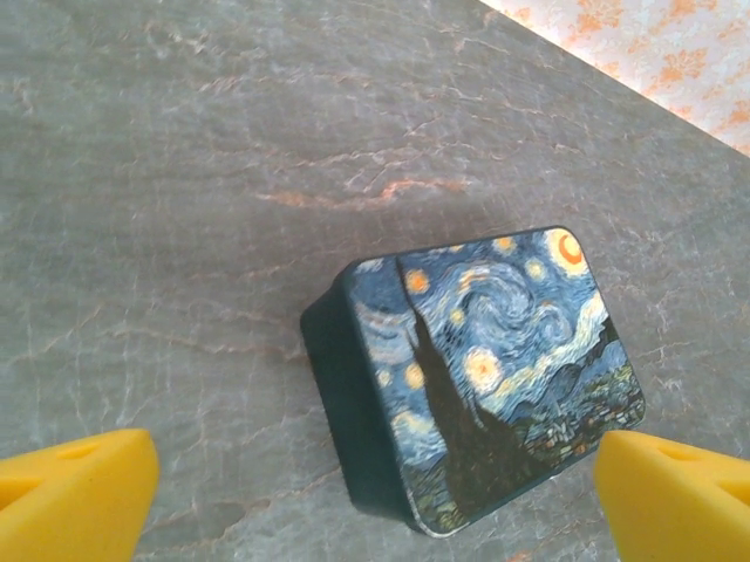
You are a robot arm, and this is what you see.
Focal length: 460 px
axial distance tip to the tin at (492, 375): 12.0 cm.
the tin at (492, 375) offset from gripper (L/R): Right: 5.9 cm.
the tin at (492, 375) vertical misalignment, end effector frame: Down: 7.1 cm.
